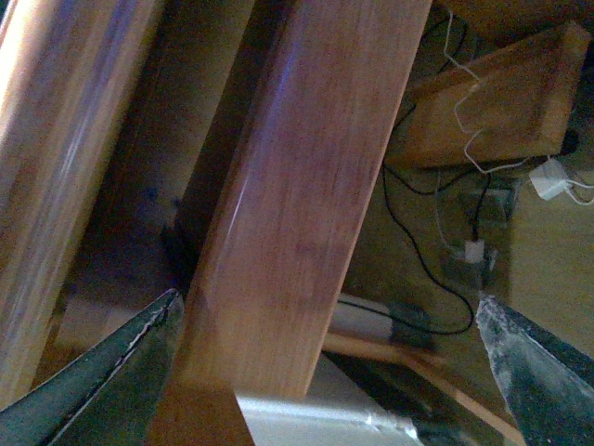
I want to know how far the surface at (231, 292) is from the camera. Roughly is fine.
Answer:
4 inches
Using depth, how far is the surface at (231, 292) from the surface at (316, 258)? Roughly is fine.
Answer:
1 inch
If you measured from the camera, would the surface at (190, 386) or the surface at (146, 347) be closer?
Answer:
The surface at (146, 347)
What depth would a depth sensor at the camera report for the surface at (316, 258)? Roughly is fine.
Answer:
5 inches
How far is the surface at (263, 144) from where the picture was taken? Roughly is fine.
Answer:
4 inches
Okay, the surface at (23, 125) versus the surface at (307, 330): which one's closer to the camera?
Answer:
The surface at (23, 125)
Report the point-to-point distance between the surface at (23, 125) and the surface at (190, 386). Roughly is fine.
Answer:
3 inches
